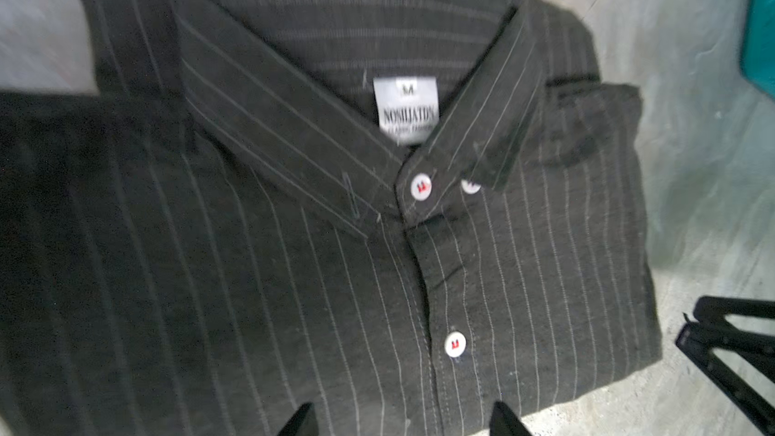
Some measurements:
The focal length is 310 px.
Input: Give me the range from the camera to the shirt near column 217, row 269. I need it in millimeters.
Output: 135 millimeters
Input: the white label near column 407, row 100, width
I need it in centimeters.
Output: 3.1 centimeters
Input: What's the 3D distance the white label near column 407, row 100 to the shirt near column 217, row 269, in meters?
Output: 0.113 meters
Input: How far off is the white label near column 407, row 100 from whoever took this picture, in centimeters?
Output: 15.1 centimeters
